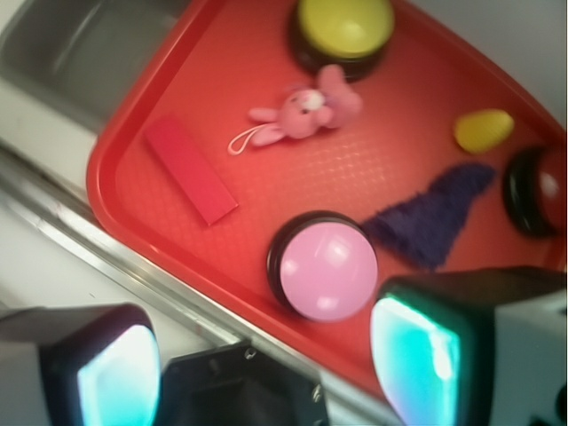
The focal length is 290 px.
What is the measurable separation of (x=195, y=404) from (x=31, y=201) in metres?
0.201

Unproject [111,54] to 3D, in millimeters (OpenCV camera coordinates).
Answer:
(-132, -136, 232)

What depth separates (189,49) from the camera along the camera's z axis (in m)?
0.232

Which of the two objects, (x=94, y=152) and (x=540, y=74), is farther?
(x=540, y=74)

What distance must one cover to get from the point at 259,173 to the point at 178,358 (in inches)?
6.06

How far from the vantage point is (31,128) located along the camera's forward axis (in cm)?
22.4

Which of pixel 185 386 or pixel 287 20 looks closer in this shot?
pixel 185 386

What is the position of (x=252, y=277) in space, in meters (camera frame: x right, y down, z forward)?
(-0.014, 0.047, 0.231)

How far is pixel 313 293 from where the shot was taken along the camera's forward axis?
0.667ft

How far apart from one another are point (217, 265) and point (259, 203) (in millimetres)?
59

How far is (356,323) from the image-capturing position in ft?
0.770

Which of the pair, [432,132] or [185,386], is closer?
[185,386]

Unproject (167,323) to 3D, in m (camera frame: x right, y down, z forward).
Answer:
(-0.079, 0.082, 0.222)

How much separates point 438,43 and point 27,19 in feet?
1.213

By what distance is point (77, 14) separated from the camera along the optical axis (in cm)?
23.1

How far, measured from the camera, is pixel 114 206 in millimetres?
220

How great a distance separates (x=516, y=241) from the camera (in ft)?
0.822

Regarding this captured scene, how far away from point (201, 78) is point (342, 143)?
0.127 meters

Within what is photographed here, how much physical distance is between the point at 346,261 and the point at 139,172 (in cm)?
17.1

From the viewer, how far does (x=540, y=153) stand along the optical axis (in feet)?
0.762

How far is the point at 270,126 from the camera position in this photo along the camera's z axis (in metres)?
0.226
